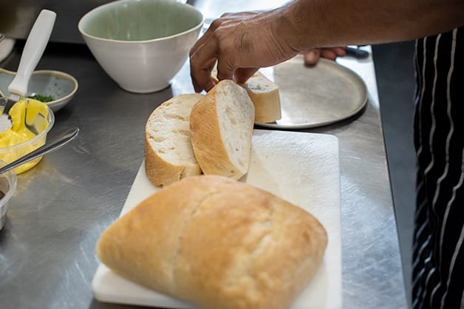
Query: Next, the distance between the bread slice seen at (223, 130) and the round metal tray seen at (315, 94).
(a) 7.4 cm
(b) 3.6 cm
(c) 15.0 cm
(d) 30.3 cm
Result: d
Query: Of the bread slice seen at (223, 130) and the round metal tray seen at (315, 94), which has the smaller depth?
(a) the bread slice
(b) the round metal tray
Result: a
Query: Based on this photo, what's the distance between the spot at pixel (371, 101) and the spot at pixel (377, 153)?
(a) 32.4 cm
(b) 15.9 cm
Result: b
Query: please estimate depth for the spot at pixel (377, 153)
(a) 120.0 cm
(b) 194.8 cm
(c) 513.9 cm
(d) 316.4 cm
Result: a
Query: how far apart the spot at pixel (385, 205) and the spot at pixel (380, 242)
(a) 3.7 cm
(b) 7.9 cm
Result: b
